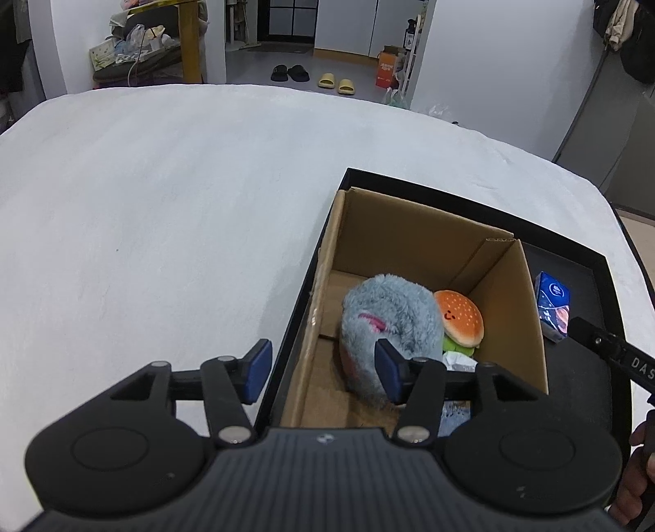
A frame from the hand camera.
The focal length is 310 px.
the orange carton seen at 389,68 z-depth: 162 cm
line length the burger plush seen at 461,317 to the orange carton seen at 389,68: 197 cm
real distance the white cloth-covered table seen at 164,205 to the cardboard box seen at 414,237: 28 cm
